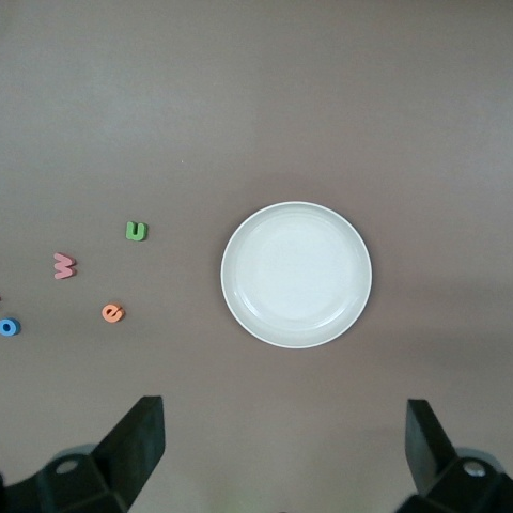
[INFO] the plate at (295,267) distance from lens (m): 0.563
